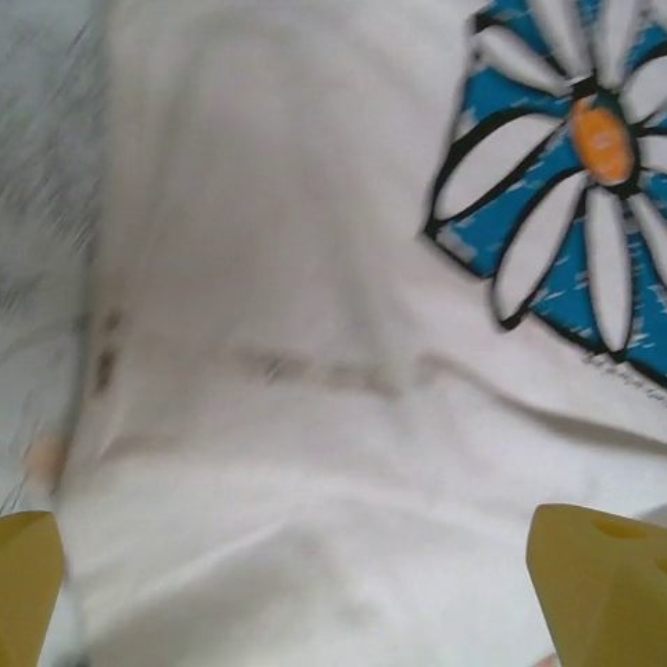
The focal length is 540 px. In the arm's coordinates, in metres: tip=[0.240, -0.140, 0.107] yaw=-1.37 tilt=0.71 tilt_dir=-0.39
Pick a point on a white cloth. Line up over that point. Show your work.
White cloth: at (332, 420)
Going straight down, the gripper lands at: (170, 472)
Gap right in the picture ~ 0.060 m
Gap up in the picture ~ 0.015 m
Picture right, in the arm's axes = (cos(yaw), sin(yaw)) = (cos(-1.37), sin(-1.37)) = (0.199, -0.980)
Picture up, in the arm's axes = (-sin(yaw), cos(yaw)) = (0.980, 0.199)
Move = gap right * picture right + gap up * picture up = 0.060 * (0.199, -0.980) + 0.015 * (0.980, 0.199) = (0.027, -0.056) m
Target = tip + move = (0.240, -0.140) + (0.027, -0.056) = (0.267, -0.196) m
Length of the move = sqrt(0.027**2 + (-0.056)**2) = 0.062 m
Lined up already (within 0.02 m)? 0.062 >= 0.02, so no
